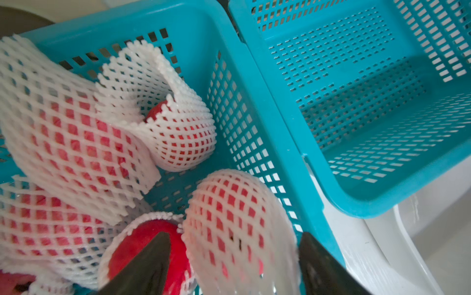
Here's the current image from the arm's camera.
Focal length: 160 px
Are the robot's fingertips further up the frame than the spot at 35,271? Yes.
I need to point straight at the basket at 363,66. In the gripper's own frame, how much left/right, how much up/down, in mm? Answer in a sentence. The alignment correction needed for the basket at 363,66 in the gripper's own frame is 216mm right and 77mm up.
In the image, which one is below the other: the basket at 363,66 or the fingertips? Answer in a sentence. The fingertips appear below the basket at 363,66 in the image.
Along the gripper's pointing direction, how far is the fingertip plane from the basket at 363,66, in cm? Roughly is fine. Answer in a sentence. Projected onto the approach axis, the distance from the fingertips to the basket at 363,66 comes to 24cm.
